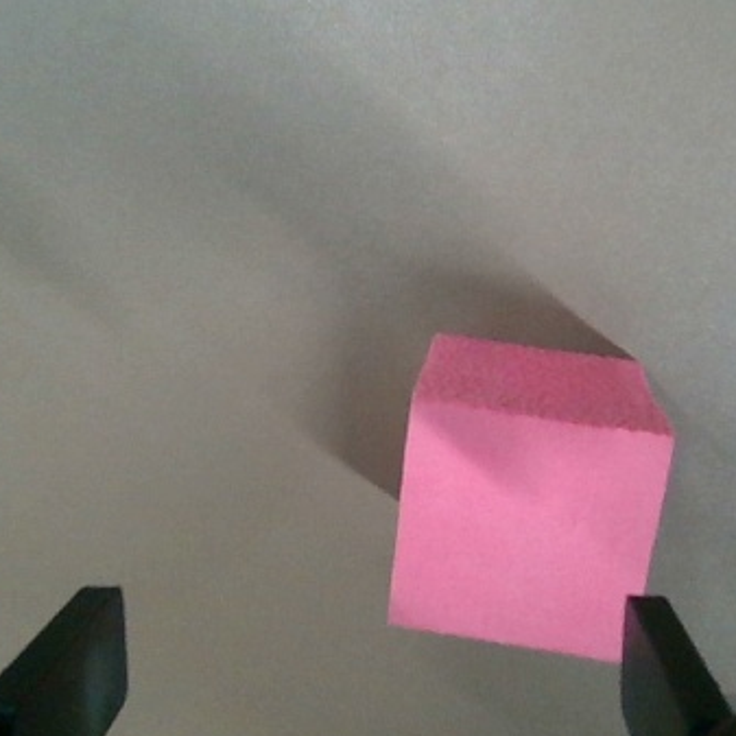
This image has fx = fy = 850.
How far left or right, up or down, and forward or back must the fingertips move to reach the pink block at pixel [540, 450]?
Right 1.4 inches, up 1.2 inches, forward 1.2 inches

